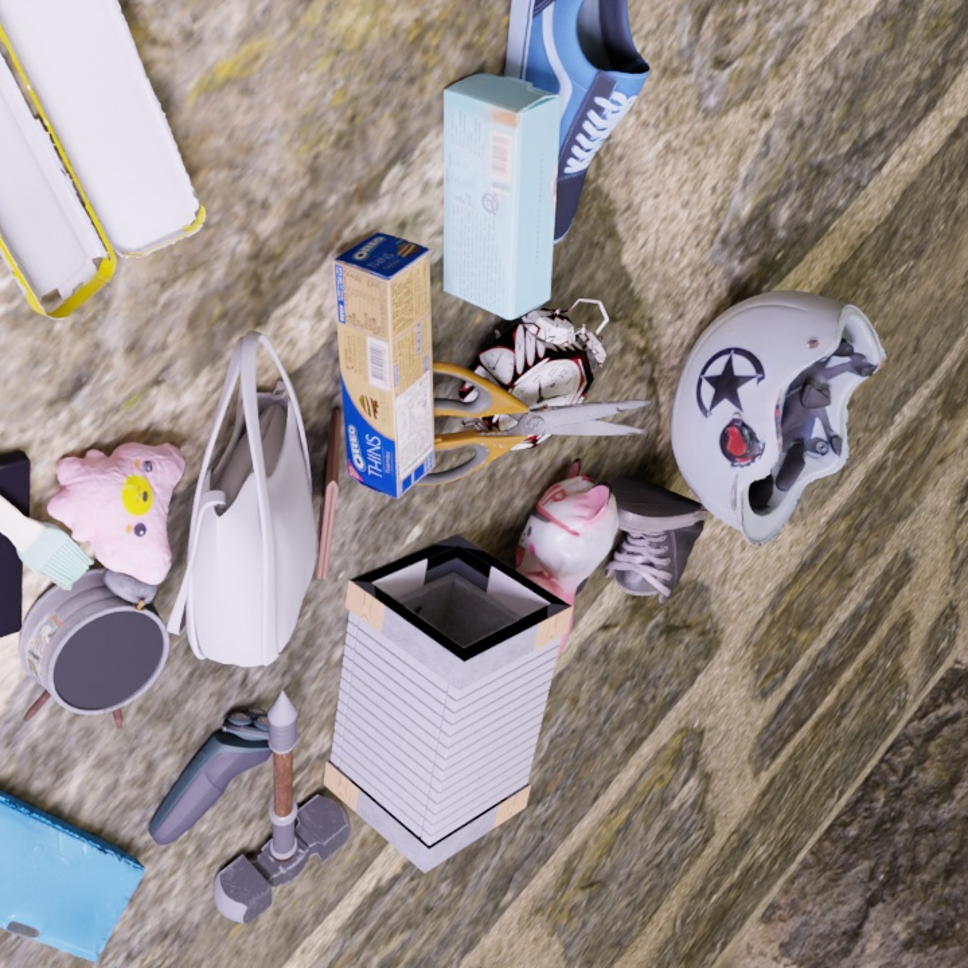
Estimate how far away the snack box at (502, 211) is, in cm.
94.7
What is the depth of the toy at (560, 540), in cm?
122.7
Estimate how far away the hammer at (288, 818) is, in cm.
108.3
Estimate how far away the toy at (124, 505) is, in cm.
83.3
